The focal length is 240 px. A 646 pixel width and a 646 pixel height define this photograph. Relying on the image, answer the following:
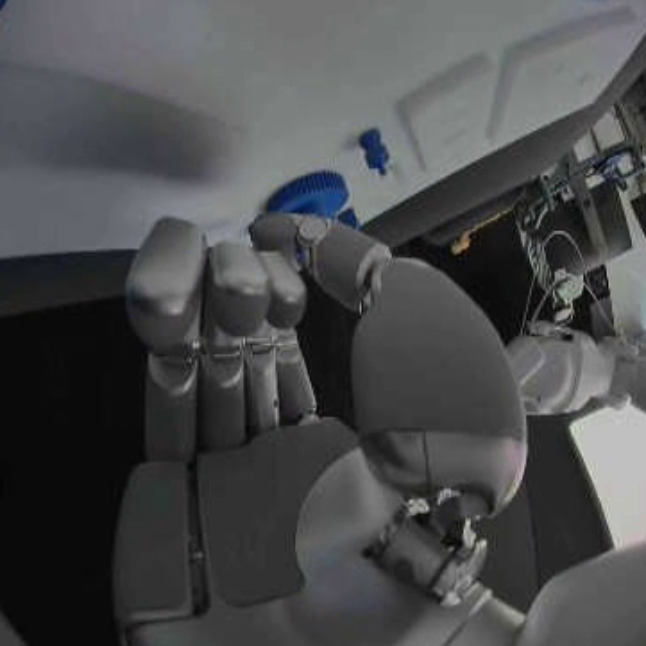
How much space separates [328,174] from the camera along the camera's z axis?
0.452 feet

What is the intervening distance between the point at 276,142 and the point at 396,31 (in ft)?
0.215

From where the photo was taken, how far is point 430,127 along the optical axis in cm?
11.4

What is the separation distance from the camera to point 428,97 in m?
0.091

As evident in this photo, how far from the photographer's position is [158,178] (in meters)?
0.084

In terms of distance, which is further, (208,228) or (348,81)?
(208,228)

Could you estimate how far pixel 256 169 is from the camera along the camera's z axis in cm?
11.2

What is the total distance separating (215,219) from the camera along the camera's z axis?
143 mm

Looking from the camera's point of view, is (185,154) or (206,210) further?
(206,210)

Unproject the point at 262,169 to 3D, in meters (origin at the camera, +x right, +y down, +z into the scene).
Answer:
(-0.032, -0.065, 0.114)

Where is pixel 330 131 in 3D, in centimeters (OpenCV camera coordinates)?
(0.4, -7.6, 10.4)

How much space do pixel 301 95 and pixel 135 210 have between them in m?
0.094

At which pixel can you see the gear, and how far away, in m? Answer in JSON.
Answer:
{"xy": [312, 195], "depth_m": 0.135}

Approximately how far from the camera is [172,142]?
0.233 feet

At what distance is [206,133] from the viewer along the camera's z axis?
2.96 inches

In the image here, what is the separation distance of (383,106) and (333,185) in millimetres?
51

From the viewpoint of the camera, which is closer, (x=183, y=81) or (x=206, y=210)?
(x=183, y=81)
